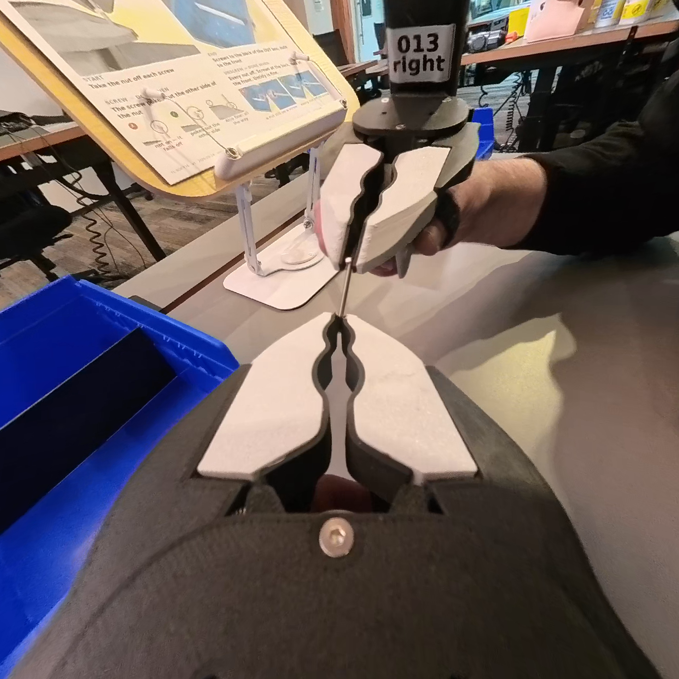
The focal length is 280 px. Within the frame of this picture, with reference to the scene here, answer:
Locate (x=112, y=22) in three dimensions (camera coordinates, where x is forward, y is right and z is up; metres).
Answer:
(0.265, -0.211, 0.295)

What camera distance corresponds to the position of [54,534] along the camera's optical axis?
22.9cm

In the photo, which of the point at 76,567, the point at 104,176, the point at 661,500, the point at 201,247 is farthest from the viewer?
the point at 104,176

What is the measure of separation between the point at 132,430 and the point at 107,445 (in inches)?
0.93

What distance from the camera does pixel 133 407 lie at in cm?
29.5

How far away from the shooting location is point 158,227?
8.951ft

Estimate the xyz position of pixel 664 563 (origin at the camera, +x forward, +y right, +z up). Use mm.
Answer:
(162, 185, -127)

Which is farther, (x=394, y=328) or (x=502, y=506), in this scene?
(x=394, y=328)

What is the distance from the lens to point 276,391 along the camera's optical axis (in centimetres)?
8.3

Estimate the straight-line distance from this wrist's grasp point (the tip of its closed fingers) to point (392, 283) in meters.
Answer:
0.26

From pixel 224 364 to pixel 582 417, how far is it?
282 millimetres

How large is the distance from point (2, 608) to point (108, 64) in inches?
16.87

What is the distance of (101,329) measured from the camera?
36.1cm

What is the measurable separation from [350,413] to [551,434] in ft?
0.72

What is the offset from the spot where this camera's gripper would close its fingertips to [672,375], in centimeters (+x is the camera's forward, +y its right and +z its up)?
(9.2, 27.4, -4.0)

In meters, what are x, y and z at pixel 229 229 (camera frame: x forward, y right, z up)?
(0.600, -0.232, 0.232)

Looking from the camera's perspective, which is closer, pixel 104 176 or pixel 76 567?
pixel 76 567

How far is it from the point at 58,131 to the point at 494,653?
175.8 cm

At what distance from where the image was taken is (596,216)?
289mm

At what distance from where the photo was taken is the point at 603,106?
4.779 feet

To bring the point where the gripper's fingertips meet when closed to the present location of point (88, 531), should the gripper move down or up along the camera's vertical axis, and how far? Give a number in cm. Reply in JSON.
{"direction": "down", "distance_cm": 16.3}

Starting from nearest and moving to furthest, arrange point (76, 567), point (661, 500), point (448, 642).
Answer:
1. point (448, 642)
2. point (661, 500)
3. point (76, 567)

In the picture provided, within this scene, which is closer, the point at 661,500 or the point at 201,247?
the point at 661,500

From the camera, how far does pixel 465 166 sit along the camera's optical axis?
0.496 feet

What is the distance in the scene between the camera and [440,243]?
17.6cm

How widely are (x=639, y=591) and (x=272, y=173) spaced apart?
380.7cm

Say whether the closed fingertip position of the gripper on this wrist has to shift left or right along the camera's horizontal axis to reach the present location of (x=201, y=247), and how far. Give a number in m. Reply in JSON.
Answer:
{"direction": "left", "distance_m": 0.274}
